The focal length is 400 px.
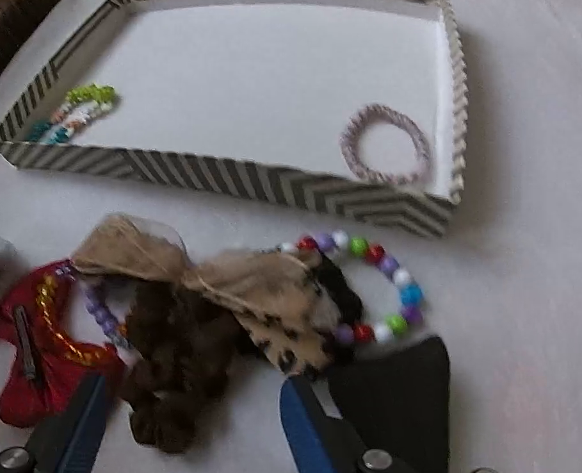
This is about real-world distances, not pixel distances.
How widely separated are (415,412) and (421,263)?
8.1 centimetres

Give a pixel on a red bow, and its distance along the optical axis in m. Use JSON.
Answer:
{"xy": [35, 356], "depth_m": 0.169}

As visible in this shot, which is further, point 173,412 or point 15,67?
point 15,67

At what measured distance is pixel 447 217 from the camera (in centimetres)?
17.7

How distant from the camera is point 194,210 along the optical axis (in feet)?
0.731

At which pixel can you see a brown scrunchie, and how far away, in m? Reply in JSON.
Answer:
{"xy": [177, 356], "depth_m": 0.163}

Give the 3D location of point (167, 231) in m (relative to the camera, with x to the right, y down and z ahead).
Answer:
(-0.069, -0.003, 0.214)

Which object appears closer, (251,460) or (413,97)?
(251,460)

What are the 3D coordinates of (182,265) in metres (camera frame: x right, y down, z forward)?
(-0.048, 0.013, 0.169)

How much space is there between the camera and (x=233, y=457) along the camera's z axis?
157mm

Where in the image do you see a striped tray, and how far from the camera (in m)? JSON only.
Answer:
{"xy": [222, 173], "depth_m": 0.201}

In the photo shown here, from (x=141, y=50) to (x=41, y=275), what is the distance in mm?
231

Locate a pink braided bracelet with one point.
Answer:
(385, 143)

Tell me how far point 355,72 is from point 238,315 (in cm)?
19.6

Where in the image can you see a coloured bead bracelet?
(388, 291)

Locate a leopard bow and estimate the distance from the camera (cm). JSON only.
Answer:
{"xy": [273, 291], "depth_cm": 15.3}

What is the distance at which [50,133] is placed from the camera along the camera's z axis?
27.8cm

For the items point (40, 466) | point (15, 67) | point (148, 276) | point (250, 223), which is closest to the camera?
point (40, 466)

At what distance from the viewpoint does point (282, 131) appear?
0.801ft

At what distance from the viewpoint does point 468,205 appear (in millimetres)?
208

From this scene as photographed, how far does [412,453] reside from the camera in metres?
0.127

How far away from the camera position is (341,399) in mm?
145

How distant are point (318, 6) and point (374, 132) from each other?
0.548 feet
